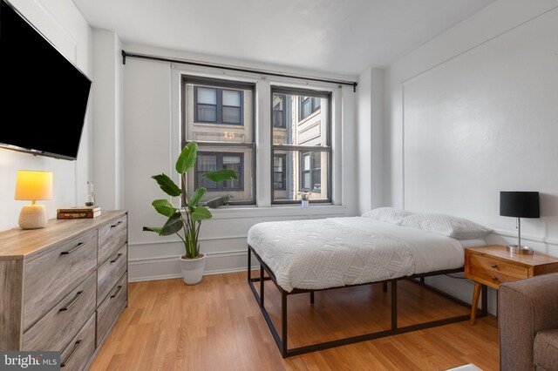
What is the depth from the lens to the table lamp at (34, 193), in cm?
148.2
